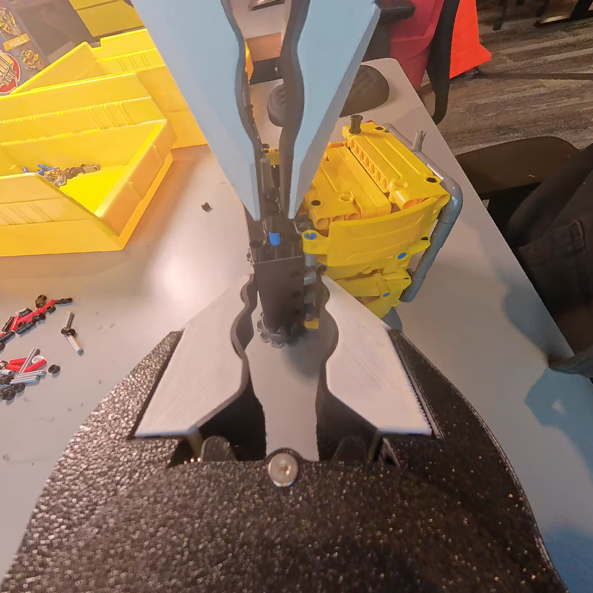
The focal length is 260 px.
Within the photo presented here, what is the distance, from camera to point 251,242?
4.83 inches

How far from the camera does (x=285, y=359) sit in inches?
7.94

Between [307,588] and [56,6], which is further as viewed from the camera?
[56,6]

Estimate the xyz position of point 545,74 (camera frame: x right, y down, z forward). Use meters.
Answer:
(1.612, -1.436, 1.783)

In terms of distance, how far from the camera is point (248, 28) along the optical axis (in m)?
0.52

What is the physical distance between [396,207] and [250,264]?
161 millimetres

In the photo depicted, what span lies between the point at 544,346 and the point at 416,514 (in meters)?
0.20

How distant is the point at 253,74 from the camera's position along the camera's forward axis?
0.54 meters

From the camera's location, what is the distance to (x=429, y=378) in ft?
0.25

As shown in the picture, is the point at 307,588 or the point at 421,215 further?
the point at 421,215

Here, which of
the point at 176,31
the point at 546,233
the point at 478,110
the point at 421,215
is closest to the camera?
the point at 176,31

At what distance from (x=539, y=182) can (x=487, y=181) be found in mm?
62

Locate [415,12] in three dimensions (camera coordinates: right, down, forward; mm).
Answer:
(308, -737, 710)

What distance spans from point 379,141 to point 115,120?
15.63 inches

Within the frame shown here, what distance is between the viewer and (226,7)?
0.07 meters

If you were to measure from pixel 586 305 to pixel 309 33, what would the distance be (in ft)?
0.73

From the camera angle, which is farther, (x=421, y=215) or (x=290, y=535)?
(x=421, y=215)

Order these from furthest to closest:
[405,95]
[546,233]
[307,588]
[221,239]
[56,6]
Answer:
[56,6], [405,95], [221,239], [546,233], [307,588]

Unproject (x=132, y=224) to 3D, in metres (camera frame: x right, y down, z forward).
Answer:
(-0.197, -0.086, 0.313)

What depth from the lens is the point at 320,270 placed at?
0.14m

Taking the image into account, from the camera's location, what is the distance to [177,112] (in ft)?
1.21

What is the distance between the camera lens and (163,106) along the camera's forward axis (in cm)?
36.3

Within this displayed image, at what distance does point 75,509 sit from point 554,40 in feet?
11.12
